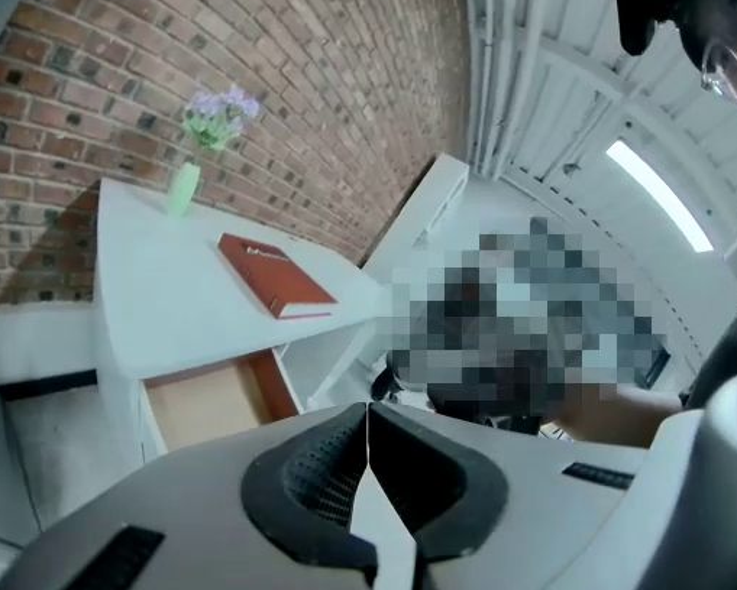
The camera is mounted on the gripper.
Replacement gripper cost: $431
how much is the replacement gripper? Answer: The replacement gripper costs $431.
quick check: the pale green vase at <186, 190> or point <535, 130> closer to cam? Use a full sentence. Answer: Measured from the camera, the closer of the pale green vase at <186, 190> and point <535, 130> is the pale green vase at <186, 190>.
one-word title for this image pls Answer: Workspace
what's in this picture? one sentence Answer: A wrist-style camera view past a dark gripper shows a white desk by a brick wall, with an open drawer and a few items on top, and a pixelated area off to the right.
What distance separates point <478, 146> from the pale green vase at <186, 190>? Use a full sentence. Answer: From point <478, 146> to the pale green vase at <186, 190> it is 292.9 cm.
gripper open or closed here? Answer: The gripper looks closed, with its fingertips meeting.
